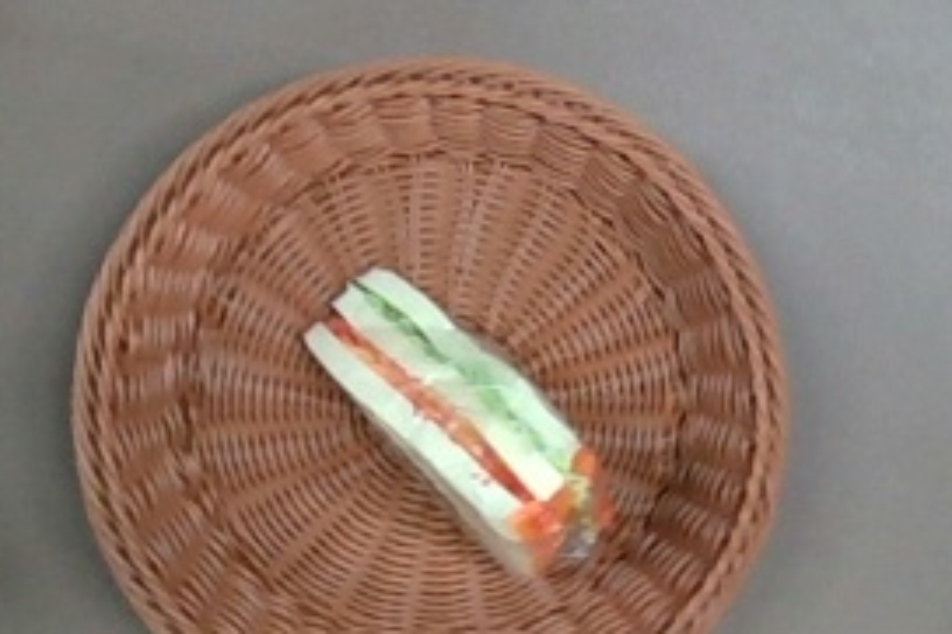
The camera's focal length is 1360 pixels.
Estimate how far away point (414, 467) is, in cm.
59.5
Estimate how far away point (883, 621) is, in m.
0.64
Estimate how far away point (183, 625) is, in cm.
56.5
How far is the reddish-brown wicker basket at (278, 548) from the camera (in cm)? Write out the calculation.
Physical size ~ 29.2 cm
Edge pixels: (75, 409), (785, 409)
Size in pixels = 785 - 75 = 710 px
Depth = focal length * physical size / size in pixels = 1360 * 29.2 / 710 = 55.9 cm
